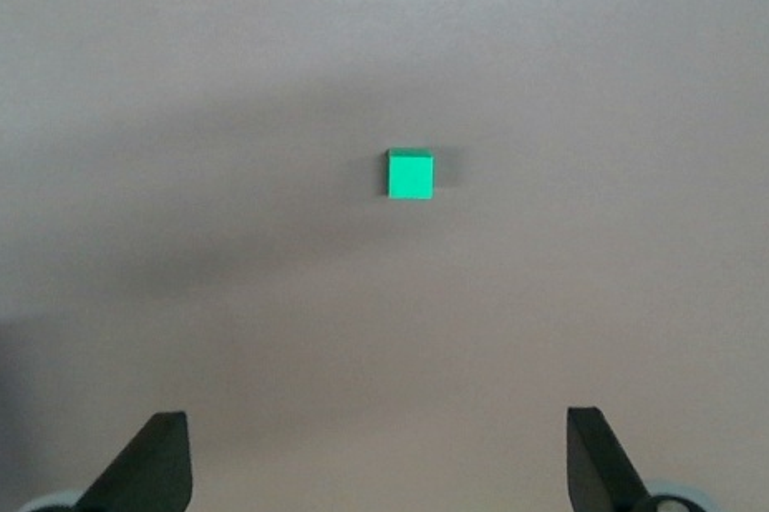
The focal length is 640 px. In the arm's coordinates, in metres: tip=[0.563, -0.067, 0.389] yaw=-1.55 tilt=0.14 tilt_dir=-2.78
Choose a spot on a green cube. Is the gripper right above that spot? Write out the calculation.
Green cube: at (408, 173)
Spot straight below the gripper: (381, 144)
Error right in the picture: about 0.021 m
Error up in the picture: about -0.018 m
Picture right, in the arm's axes = (cos(yaw), sin(yaw)) = (cos(-1.55), sin(-1.55)) = (0.021, -1.000)
Picture up, in the arm's axes = (-sin(yaw), cos(yaw)) = (1.000, 0.021)
Move = error right * picture right + error up * picture up = 0.021 * (0.021, -1.000) + (-0.018) * (1.000, 0.021) = (-0.018, -0.021) m
New position = tip + move = (0.563, -0.067) + (-0.018, -0.021) = (0.545, -0.088) m
Length of the move = sqrt((-0.018)^2 + (-0.021)^2) = 0.028 m
Lined up (within 0.02 m)? 0.028 >= 0.02, so no
